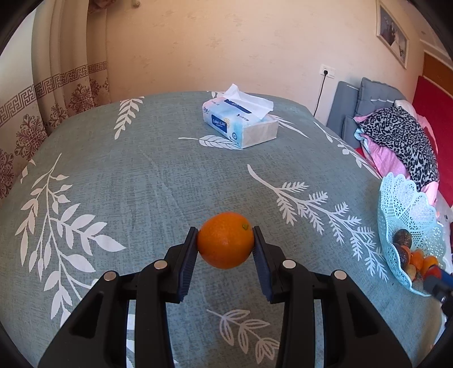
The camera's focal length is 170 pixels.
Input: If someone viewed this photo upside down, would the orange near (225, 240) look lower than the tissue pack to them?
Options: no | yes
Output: no
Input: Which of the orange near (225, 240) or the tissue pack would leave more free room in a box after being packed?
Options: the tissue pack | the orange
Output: the orange
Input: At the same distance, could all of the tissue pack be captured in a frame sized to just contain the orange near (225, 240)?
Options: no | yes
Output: no
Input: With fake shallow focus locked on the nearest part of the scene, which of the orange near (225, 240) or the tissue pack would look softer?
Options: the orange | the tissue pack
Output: the tissue pack
